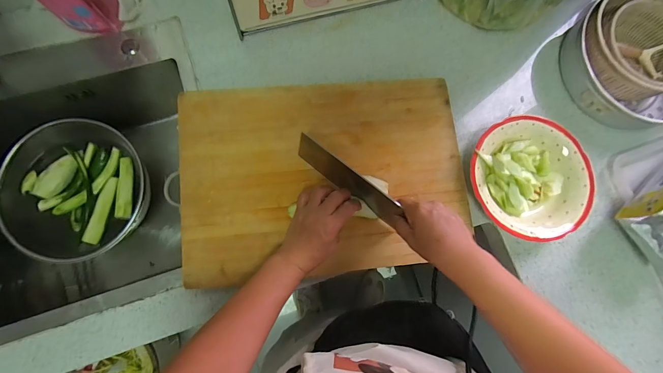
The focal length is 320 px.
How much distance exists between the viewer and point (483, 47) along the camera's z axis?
2.003 ft

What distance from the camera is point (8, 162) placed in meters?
0.58

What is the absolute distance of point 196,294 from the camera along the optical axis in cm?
49.0

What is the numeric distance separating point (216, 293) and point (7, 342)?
11.99 inches

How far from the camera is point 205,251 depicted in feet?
1.59

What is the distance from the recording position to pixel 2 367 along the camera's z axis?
458 millimetres

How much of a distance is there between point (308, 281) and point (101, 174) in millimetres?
457

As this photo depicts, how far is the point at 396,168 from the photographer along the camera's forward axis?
531 mm

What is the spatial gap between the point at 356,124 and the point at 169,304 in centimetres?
40.6

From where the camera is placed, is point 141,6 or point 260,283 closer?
point 260,283

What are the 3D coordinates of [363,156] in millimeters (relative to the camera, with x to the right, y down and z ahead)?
(53, -50, 526)

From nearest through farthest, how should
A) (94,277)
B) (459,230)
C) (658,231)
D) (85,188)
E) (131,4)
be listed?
(459,230)
(658,231)
(131,4)
(85,188)
(94,277)

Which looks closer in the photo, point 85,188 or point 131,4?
point 131,4

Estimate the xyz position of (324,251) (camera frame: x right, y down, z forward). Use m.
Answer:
(-0.009, 0.090, 0.441)

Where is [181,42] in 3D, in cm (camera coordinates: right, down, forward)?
(-26.4, -25.2, 56.2)

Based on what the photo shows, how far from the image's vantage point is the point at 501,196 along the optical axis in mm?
526

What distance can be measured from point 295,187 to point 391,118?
0.655 feet

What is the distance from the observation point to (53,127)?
0.60 meters

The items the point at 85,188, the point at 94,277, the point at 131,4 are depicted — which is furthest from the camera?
the point at 94,277

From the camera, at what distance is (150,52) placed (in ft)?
1.85

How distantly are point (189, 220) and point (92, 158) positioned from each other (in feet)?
0.99

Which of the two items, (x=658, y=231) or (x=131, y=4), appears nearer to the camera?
(x=658, y=231)

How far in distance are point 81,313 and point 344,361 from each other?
43.2cm
